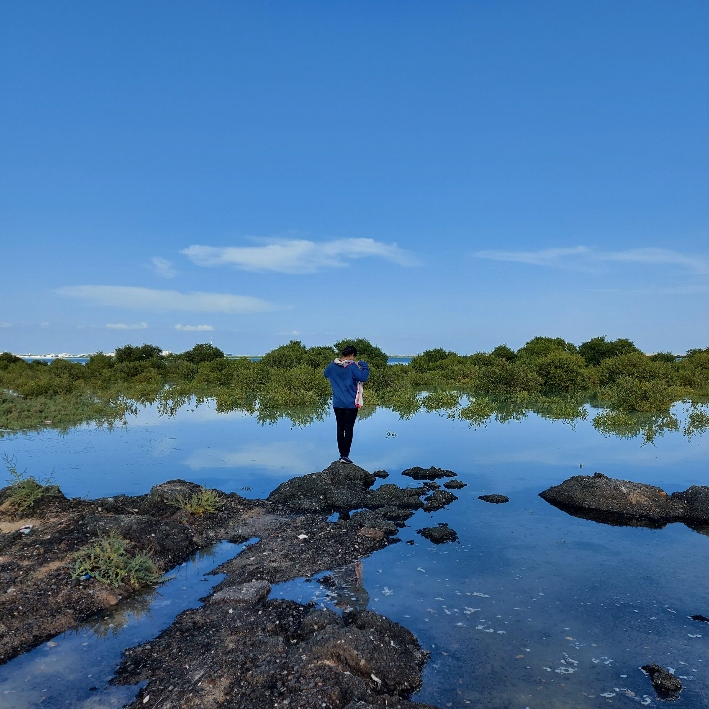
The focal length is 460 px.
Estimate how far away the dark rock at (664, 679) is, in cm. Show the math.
Endpoints: (651, 663), (674, 699)
Real span ≈ 32.4 cm
Apparent span = √((674 - 651)² + (699 - 663)²) = 43 px
Distance = focal length × real span / apparent span = 460 × 32.4 / 43 = 346.6 cm
